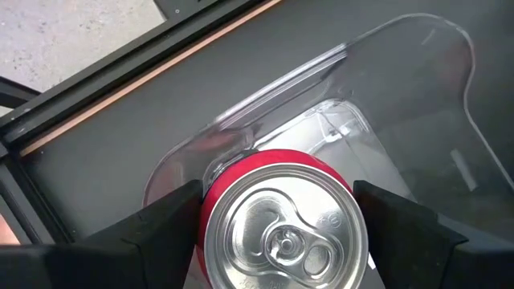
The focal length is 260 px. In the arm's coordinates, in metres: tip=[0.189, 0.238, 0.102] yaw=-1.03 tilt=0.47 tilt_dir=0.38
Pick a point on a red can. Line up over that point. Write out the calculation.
Red can: at (279, 227)
Spot straight below the gripper: (283, 192)
Gap right in the picture ≈ -0.006 m
Gap up in the picture ≈ -0.009 m
Picture right, in the arm's axes = (cos(yaw), sin(yaw)) = (cos(-1.03), sin(-1.03)) = (0.515, -0.857)
Picture up, in the arm's axes = (-sin(yaw), cos(yaw)) = (0.857, 0.515)
Move = gap right · picture right + gap up · picture up = -0.006 · (0.515, -0.857) + (-0.009) · (0.857, 0.515) = (-0.011, 0.001) m
Goal = tip + move = (0.189, 0.238) + (-0.011, 0.001) = (0.178, 0.239) m
Distance to move = √((-0.011)² + 0.001²) = 0.011 m
Lined up before the move (within 0.02 m)? 0.011 < 0.02, so yes
